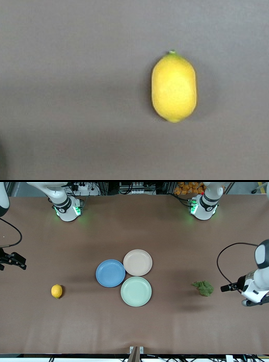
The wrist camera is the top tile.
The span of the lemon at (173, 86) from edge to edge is 0.059 m.
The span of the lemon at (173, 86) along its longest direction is 0.091 m.
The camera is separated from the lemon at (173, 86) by 0.502 m.
